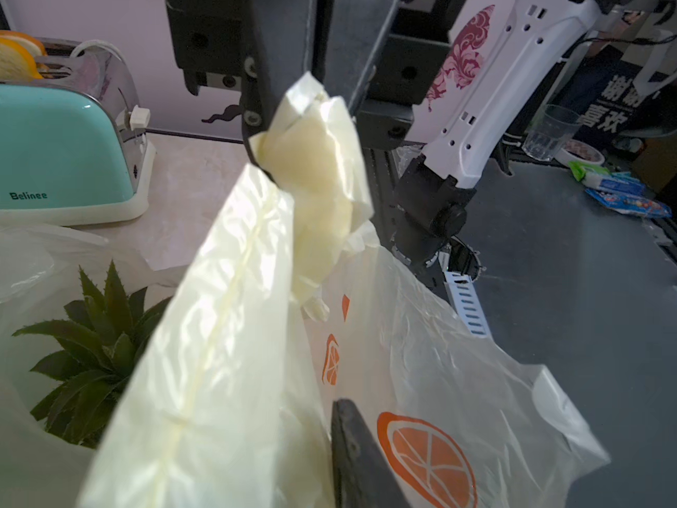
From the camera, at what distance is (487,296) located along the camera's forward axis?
53.3 centimetres

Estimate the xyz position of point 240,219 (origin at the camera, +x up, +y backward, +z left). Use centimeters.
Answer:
(0.6, -5.9, 1.7)

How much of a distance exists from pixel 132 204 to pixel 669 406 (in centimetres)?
71.2

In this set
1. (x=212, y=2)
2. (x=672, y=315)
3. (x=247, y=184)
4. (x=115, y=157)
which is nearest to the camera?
(x=247, y=184)

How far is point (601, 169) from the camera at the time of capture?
0.79 metres

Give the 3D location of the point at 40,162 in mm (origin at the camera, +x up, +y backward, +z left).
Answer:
(107, -376, 374)

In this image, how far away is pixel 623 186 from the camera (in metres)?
0.73

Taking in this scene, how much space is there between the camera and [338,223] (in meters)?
0.07

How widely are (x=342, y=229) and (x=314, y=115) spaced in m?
0.02

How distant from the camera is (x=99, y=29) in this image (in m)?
0.57

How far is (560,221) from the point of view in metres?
0.68

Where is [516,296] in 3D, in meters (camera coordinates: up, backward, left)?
(-0.053, -0.545, -0.244)

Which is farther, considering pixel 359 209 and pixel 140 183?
pixel 140 183

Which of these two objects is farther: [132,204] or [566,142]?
[566,142]

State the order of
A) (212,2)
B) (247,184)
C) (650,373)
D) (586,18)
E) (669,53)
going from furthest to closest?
(669,53) → (650,373) → (586,18) → (212,2) → (247,184)

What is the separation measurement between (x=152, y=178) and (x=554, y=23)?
56.0cm

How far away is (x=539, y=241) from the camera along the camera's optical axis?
635 millimetres

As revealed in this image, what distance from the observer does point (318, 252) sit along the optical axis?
0.08m

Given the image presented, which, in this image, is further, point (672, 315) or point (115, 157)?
point (672, 315)

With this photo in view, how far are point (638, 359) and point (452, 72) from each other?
1.651 feet

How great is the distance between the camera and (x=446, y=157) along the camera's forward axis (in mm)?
414

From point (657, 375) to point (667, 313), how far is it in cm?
11.9

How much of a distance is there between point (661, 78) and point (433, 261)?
64.6 centimetres
